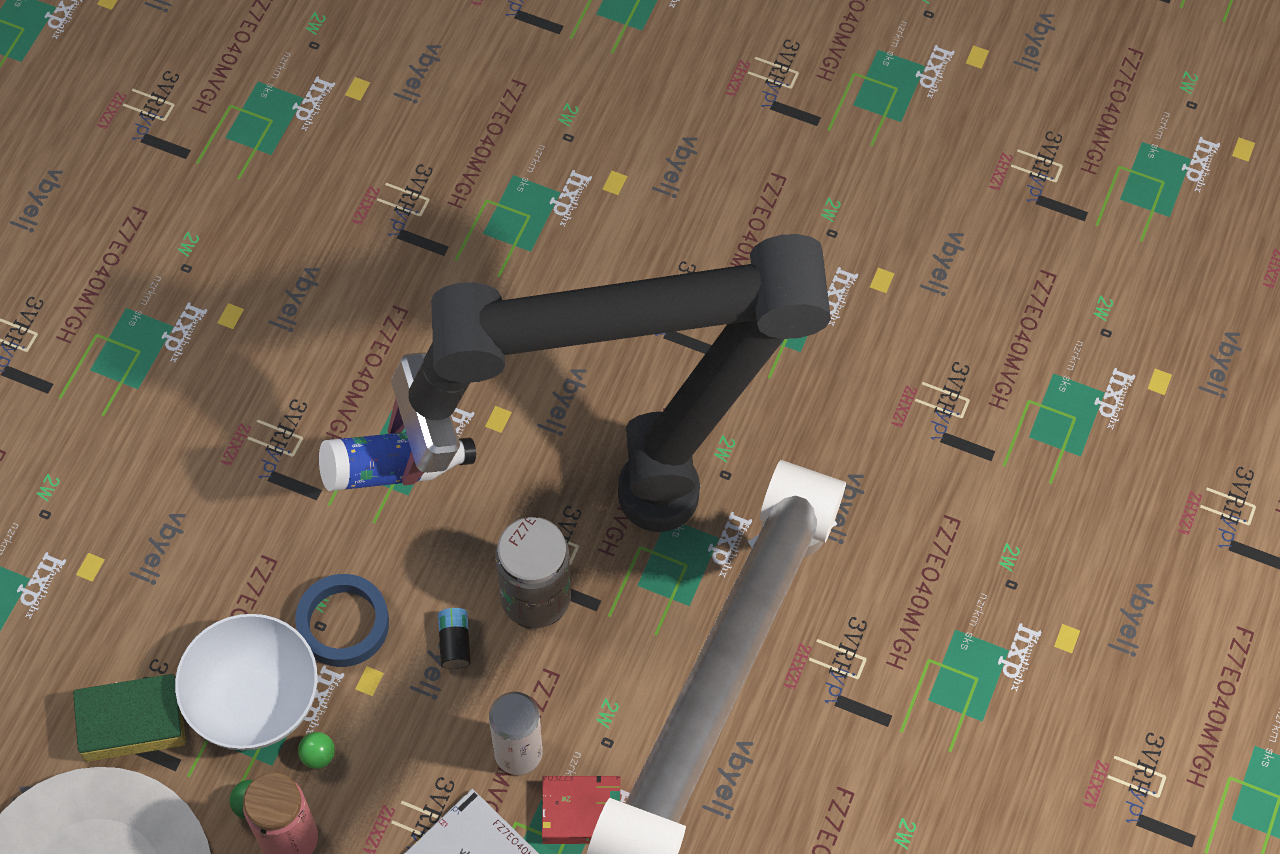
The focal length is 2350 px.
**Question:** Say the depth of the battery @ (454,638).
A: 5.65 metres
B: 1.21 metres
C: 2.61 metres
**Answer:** C

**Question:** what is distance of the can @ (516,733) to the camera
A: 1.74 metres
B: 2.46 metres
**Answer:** B

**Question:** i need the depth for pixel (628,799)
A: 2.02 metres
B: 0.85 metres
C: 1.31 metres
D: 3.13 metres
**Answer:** A

